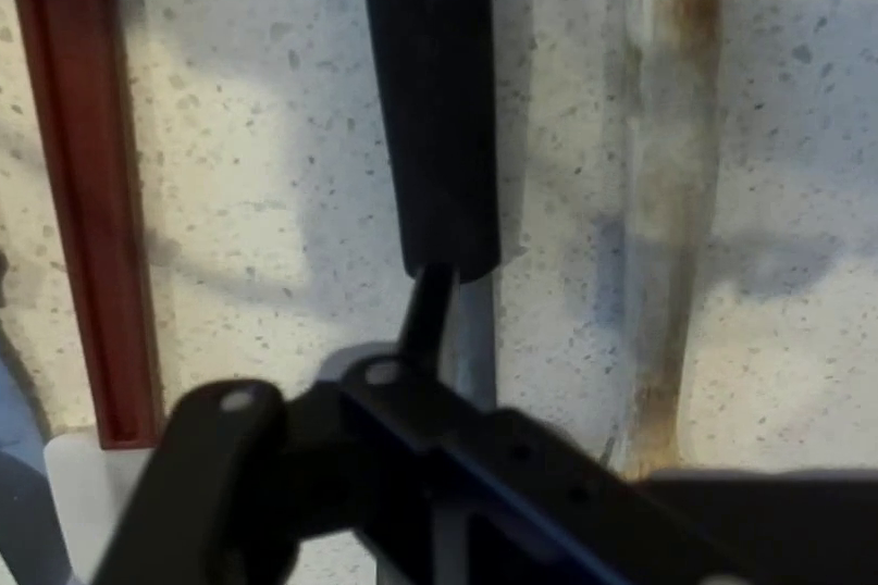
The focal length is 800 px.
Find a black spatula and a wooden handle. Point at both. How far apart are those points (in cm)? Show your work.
Black spatula: at (432, 61), depth ≈ 17.6 cm
Wooden handle: at (675, 135), depth ≈ 20.3 cm
Gap across the image ≈ 6.0 cm
Depth gap = 20.3 - 17.6 = 2.7 cm
Straight-line distance = sqrt(gap across the image^2 + depth gap^2) = sqrt(6.0^2 + 2.7^2) = 6.6 cm
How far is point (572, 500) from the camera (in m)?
0.083
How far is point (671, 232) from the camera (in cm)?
22.0
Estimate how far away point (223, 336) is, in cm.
23.4
